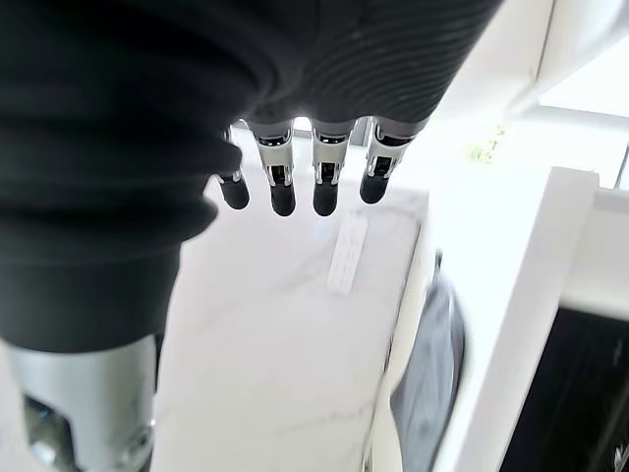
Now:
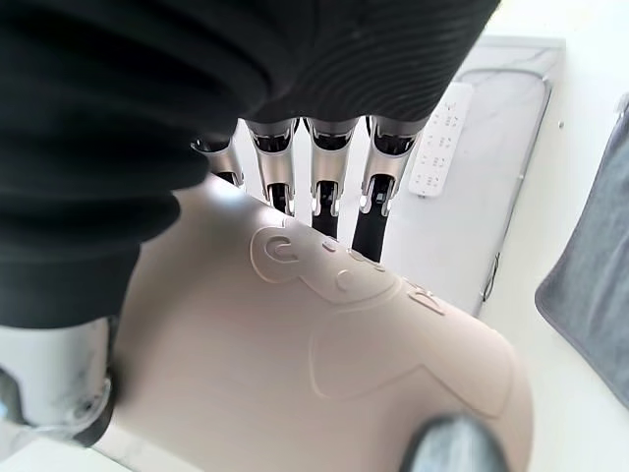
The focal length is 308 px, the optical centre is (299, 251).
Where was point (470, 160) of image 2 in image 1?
[369, 269]
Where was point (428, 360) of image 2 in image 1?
out of view
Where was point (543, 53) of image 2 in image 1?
[414, 200]
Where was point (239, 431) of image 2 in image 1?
out of view
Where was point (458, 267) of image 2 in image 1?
[365, 346]
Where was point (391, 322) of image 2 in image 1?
out of view
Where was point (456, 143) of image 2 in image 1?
[358, 257]
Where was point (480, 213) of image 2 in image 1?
[378, 307]
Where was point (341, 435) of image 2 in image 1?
out of view
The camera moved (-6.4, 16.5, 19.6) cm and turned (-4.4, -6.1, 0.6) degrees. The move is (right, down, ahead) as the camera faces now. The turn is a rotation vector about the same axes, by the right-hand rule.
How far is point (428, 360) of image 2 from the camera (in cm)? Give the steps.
Same point in image 1: out of view, so can't triangulate
Depth by eye ≈ 8.1 cm
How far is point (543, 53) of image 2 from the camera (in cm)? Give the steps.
Same point in image 1: (414, 200)
Lens distortion: small
Corrected for the turn = (414, 200) rotated by (4.4, 6.1, -0.6) degrees = (455, 171)
Parallax in y = 171 − 53 = 118 px
Pixels from centre = 171 − 251 = -80 px
Depth = (focal length × move down − pixels from centre × move ahead) / parallax = (308 × 16.5 − (-80) × 19.6) / 118 = (5082 − (-1568)) / 118 = 6650 / 118 = 56.4 cm
